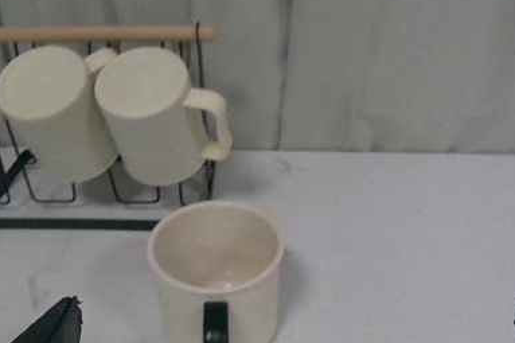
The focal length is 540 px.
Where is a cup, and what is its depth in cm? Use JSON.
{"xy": [214, 253], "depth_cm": 43.8}
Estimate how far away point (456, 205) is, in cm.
54.3
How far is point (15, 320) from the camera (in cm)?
42.5
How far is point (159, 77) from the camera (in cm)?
42.0
